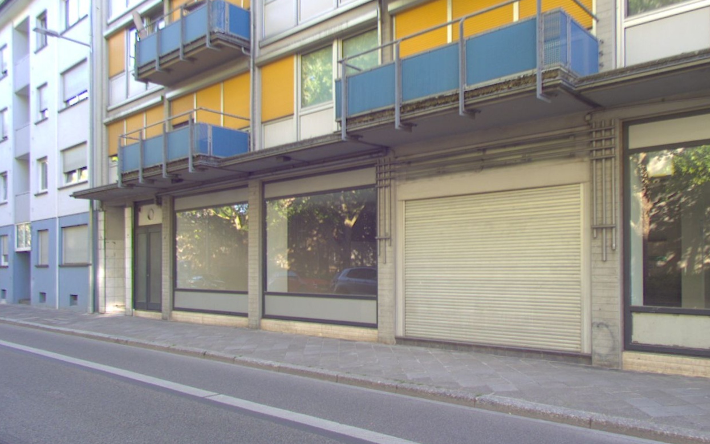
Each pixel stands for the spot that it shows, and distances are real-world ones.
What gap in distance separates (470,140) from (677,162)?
9.97ft

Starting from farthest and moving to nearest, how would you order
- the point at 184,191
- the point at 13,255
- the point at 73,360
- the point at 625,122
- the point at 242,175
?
1. the point at 13,255
2. the point at 184,191
3. the point at 242,175
4. the point at 73,360
5. the point at 625,122

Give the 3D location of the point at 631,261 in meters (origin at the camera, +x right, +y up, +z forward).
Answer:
(3.78, -0.53, 7.68)

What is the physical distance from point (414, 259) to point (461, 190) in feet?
4.90

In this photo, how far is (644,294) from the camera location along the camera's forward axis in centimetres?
809

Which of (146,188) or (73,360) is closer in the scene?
(73,360)

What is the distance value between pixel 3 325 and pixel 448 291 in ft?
50.2

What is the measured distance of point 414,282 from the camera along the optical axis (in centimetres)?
1015

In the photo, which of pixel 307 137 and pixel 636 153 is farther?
pixel 307 137

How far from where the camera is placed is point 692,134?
729cm

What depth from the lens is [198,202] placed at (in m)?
15.1

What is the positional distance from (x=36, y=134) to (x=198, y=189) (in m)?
12.3

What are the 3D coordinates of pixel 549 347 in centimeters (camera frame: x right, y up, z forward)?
(292, -183, 839)

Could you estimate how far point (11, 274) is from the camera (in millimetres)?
24978

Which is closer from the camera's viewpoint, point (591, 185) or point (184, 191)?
point (591, 185)

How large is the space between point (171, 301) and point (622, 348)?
12037 mm

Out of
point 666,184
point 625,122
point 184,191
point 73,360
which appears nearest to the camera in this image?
point 625,122

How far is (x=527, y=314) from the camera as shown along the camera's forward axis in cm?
864

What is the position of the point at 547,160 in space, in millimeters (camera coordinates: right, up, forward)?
(2909, 895, 8574)

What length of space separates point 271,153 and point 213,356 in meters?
3.94

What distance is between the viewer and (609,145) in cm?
782

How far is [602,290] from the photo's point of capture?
25.6ft

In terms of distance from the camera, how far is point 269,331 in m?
12.7
